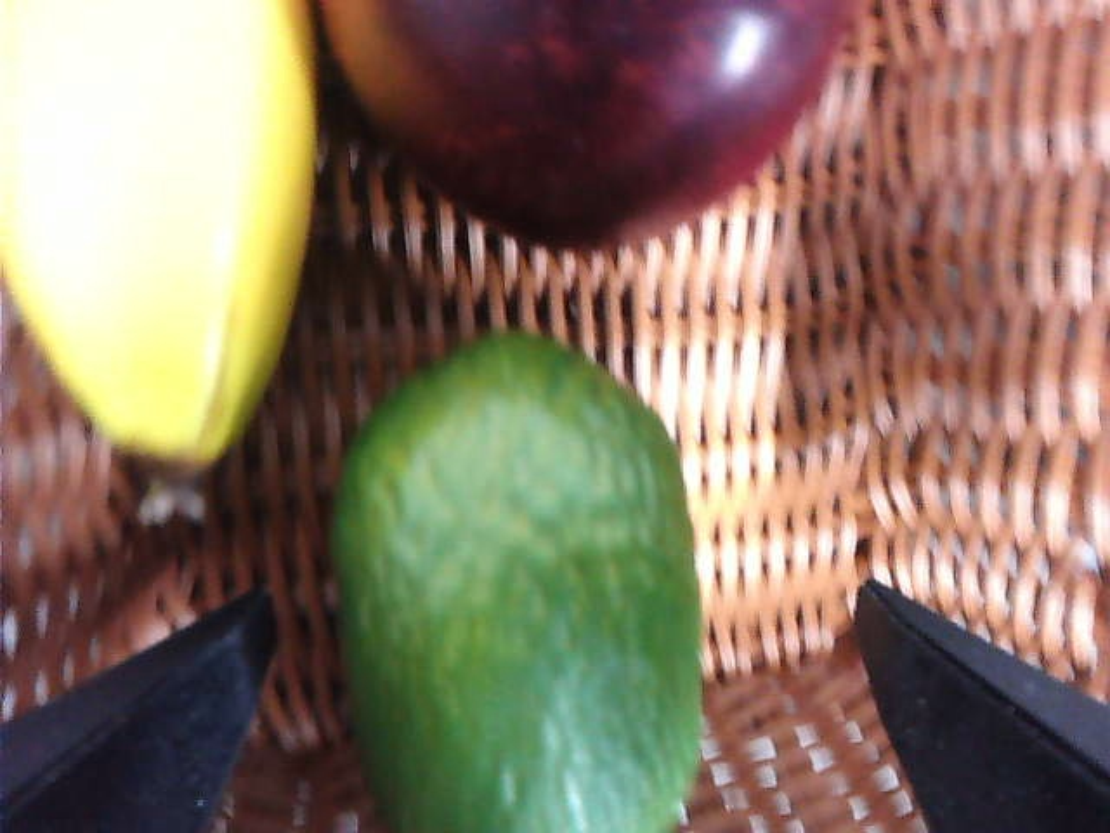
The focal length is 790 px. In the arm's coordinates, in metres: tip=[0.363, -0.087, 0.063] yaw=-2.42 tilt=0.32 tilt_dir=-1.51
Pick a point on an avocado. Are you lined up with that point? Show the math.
Avocado: at (517, 592)
Where the gripper would land: (574, 605)
Error right in the picture ≈ -0.012 m
Error up in the picture ≈ 0.009 m
Picture right, in the arm's axes = (cos(yaw), sin(yaw)) = (cos(-2.42), sin(-2.42)) = (-0.751, -0.661)
Picture up, in the arm's axes = (-sin(yaw), cos(yaw)) = (0.661, -0.751)
Move = error right · picture right + error up · picture up = -0.012 · (-0.751, -0.661) + 0.009 · (0.661, -0.751) = (0.015, 0.001) m
New position = tip + move = (0.363, -0.087) + (0.015, 0.001) = (0.378, -0.086) m
Distance to move = √(0.015² + 0.001²) = 0.015 m
Lined up (within 0.02 m)? 0.015 < 0.02, so yes
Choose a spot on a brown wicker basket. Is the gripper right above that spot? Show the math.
Brown wicker basket: at (816, 436)
Where the gripper would land: (574, 605)
Error right in the picture ≈ 0.056 m
Error up in the picture ≈ 0.021 m
Picture right, in the arm's axes = (cos(yaw), sin(yaw)) = (cos(-2.42), sin(-2.42)) = (-0.751, -0.661)
Picture up, in the arm's axes = (-sin(yaw), cos(yaw)) = (0.661, -0.751)
Move = error right · picture right + error up · picture up = 0.056 · (-0.751, -0.661) + 0.021 · (0.661, -0.751) = (-0.028, -0.053) m
New position = tip + move = (0.363, -0.087) + (-0.028, -0.053) = (0.335, -0.140) m
Distance to move = √((-0.028)² + (-0.053)²) = 0.060 m
Lined up (within 0.02 m)? 0.060 ≥ 0.02, so no
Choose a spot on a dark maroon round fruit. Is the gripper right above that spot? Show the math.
Dark maroon round fruit: at (581, 96)
Where the gripper would land: (574, 605)
Error right in the picture ≈ -0.005 m
Error up in the picture ≈ 0.068 m
Picture right, in the arm's axes = (cos(yaw), sin(yaw)) = (cos(-2.42), sin(-2.42)) = (-0.751, -0.661)
Picture up, in the arm's axes = (-sin(yaw), cos(yaw)) = (0.661, -0.751)
Move = error right · picture right + error up · picture up = -0.005 · (-0.751, -0.661) + 0.068 · (0.661, -0.751) = (0.049, -0.048) m
New position = tip + move = (0.363, -0.087) + (0.049, -0.048) = (0.412, -0.135) m
Distance to move = √(0.049² + (-0.048)²) = 0.069 m
Lined up (within 0.02 m)? 0.069 ≥ 0.02, so no
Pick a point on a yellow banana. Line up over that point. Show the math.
Yellow banana: at (158, 209)
Where the gripper would land: (574, 605)
Error right in the picture ≈ -0.055 m
Error up in the picture ≈ 0.057 m
Picture right, in the arm's axes = (cos(yaw), sin(yaw)) = (cos(-2.42), sin(-2.42)) = (-0.751, -0.661)
Picture up, in the arm's axes = (-sin(yaw), cos(yaw)) = (0.661, -0.751)
Move = error right · picture right + error up · picture up = -0.055 · (-0.751, -0.661) + 0.057 · (0.661, -0.751) = (0.079, -0.006) m
New position = tip + move = (0.363, -0.087) + (0.079, -0.006) = (0.442, -0.093) m
Distance to move = √(0.079² + (-0.006)²) = 0.079 m
Already lined up (within 0.02 m)? 0.079 ≥ 0.02, so no
